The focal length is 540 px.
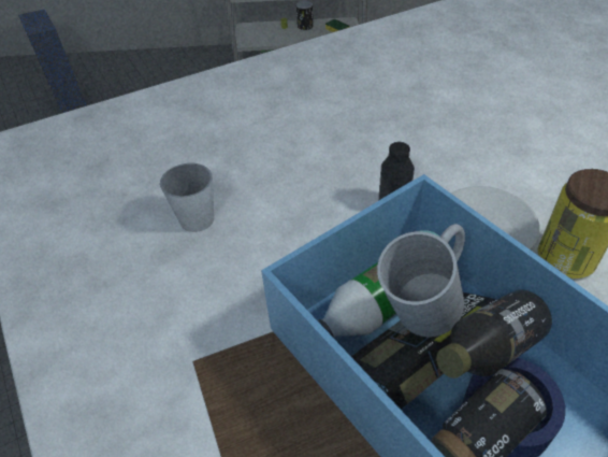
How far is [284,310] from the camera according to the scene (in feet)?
2.028

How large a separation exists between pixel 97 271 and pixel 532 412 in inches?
23.31

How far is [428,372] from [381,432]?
0.082 m

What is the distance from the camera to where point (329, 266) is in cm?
68.9

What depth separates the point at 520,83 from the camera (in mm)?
1072

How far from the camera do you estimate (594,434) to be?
0.583 metres

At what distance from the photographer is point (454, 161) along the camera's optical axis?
36.03 inches

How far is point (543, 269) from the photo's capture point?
23.82 inches

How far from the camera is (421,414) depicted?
0.611 metres

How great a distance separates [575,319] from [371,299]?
23.3 cm

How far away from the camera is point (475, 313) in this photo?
0.546m

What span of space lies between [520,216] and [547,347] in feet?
0.721

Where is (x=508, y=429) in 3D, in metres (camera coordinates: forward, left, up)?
(0.492, -0.190, -0.187)

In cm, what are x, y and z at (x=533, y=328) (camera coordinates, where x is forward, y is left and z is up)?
(55.3, -24.0, -10.4)

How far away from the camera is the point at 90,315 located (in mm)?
734

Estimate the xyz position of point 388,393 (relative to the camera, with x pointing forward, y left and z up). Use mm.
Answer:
(554, -87, -170)
